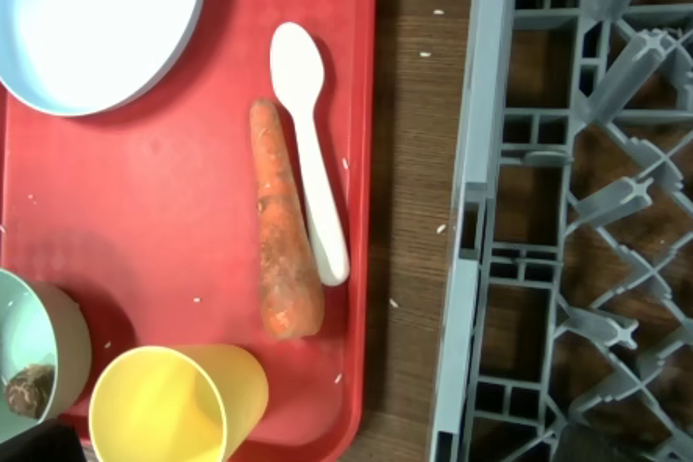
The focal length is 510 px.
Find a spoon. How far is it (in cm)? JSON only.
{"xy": [308, 138], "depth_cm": 29.9}
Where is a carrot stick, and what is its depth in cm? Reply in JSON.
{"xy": [286, 233], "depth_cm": 28.3}
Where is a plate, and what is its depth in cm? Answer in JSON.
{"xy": [88, 36], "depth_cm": 35.8}
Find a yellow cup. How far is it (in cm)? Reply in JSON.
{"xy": [167, 423], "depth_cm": 29.3}
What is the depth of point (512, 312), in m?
0.275
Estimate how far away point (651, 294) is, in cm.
25.2
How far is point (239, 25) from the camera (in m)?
0.326
